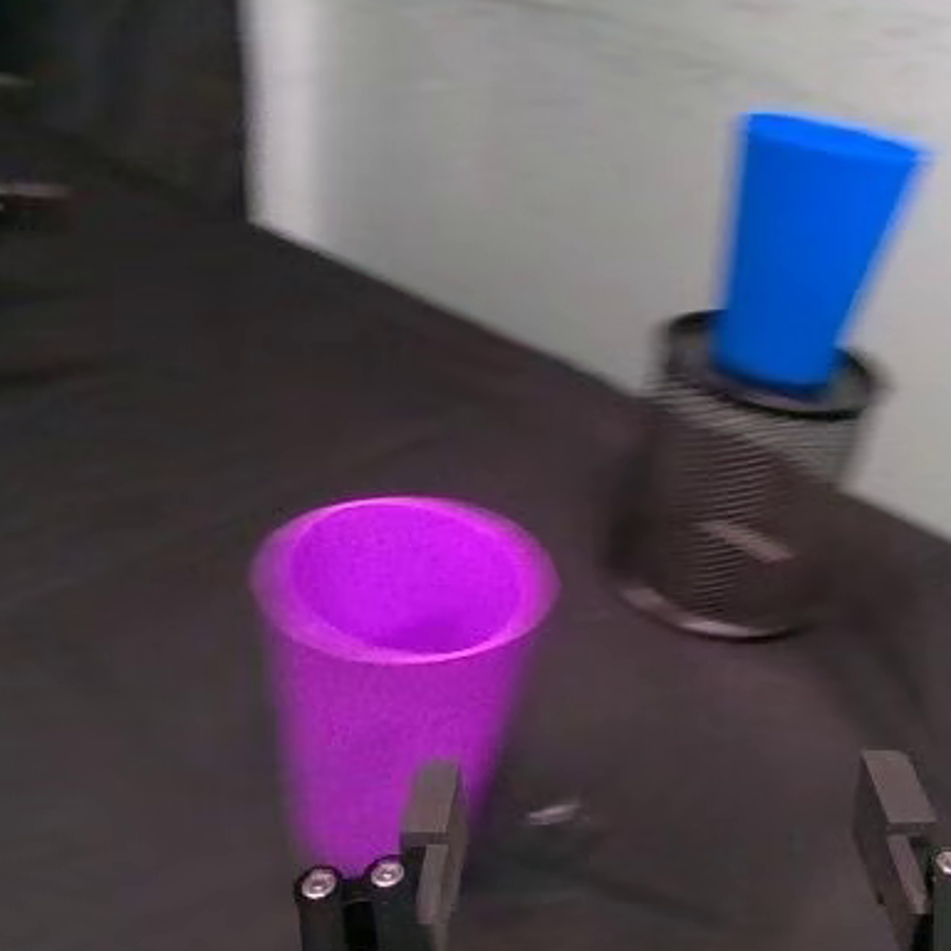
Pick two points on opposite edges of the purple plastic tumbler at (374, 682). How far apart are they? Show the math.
Physical size ≈ 6.0 cm
Edge pixels: (275, 698), (525, 659)
Size in pixels = √((525 − 275)² + (698 − 659)²) = 253 px
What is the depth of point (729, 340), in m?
0.344
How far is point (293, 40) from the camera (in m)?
1.017
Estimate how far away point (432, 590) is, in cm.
26.8
